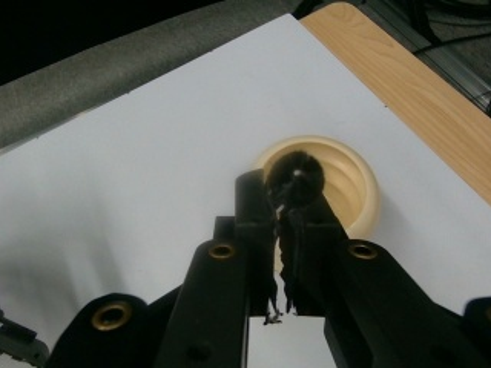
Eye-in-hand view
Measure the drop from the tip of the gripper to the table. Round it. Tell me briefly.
The drop is 22 centimeters.
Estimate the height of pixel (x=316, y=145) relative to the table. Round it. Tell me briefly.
Its height is 9 centimeters.
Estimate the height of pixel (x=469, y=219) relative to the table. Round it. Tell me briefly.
It's 0 centimeters up.
